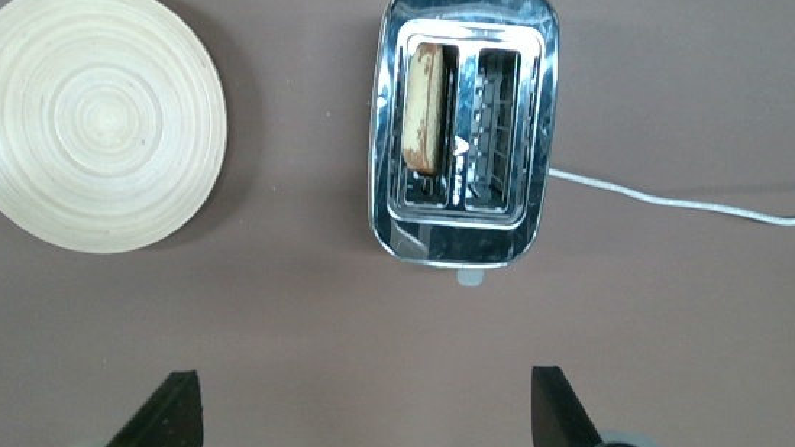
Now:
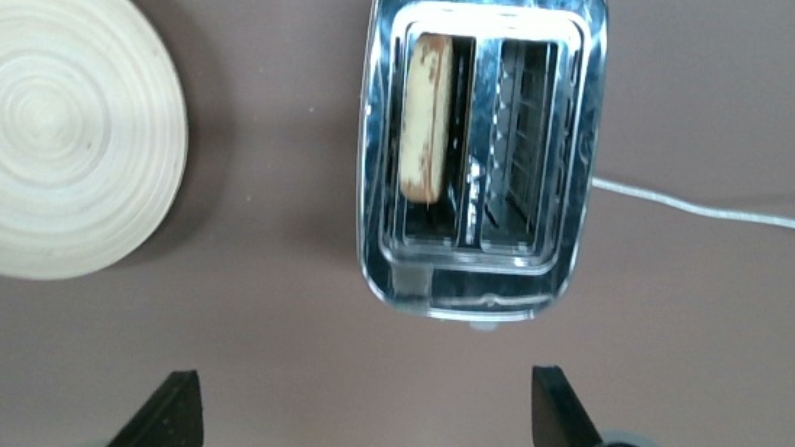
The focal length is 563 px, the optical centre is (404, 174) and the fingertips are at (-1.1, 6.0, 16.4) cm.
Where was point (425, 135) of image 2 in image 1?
[422, 113]
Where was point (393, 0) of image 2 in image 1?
[397, 18]
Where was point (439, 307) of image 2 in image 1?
[433, 258]
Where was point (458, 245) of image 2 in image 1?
[447, 206]
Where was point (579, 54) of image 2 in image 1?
[538, 59]
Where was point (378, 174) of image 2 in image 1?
[385, 149]
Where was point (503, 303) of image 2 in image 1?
[483, 253]
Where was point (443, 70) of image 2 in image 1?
[435, 68]
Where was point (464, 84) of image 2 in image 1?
[452, 88]
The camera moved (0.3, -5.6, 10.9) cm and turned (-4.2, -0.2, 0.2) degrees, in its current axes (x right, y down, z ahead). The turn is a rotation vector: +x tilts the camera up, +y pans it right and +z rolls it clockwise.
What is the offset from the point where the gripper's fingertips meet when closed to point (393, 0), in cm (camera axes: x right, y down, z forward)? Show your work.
Match in image 1: (397, 18)
Lens distortion: small
Corrected for the turn = (397, 18) rotated by (4.2, 0.2, -0.2) degrees = (398, -27)
Parallax in y = -27 - 0 = -27 px
Pixels from centre = -27 - 174 = -201 px
Depth = (focal length * move down - pixels from centre * move ahead) / parallax = (563 * (-5.6) - (-201) * 10.9) / (-27) = (-3152.8 - (-2190.9)) / (-27) = -961.9 / (-27) = 35.6 cm
Right of the camera = (x - centre x) * depth / focal length = (393 - 404) * 35.6 / 563 = -0.7 cm
Down from the camera = (y - centre y) * depth / focal length = (0 - 174) * 35.6 / 563 = -11.0 cm
Offset = (right, down, depth) - fingertips = (-0.7, -11.0, 35.6) - (-1.1, 6.0, 16.4) = (0.4, -17.0, 19.2) cm
If I closed now, would that point be between the fingertips? no
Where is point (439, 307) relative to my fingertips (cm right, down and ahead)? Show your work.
Match in image 1: (433, 258)
Lens distortion: small
Corrected for the turn = (433, 258) rotated by (4.2, 0.2, -0.2) degrees = (435, 216)
Parallax in y = 216 - 307 = -91 px
Pixels from centre = 216 - 174 = 42 px
Depth = (focal length * move down - pixels from centre * move ahead) / parallax = (563 * (-5.6) - 42 * 10.9) / (-91) = (-3152.8 - 457.8) / (-91) = -3610.6 / (-91) = 39.7 cm
Right of the camera = (x - centre x) * depth / focal length = (439 - 404) * 39.7 / 563 = 2.5 cm
Down from the camera = (y - centre y) * depth / focal length = (307 - 174) * 39.7 / 563 = 9.4 cm
Offset = (right, down, depth) - fingertips = (2.5, 9.4, 39.7) - (-1.1, 6.0, 16.4) = (3.6, 3.4, 23.3) cm
If I closed now, would that point be between the fingertips? no
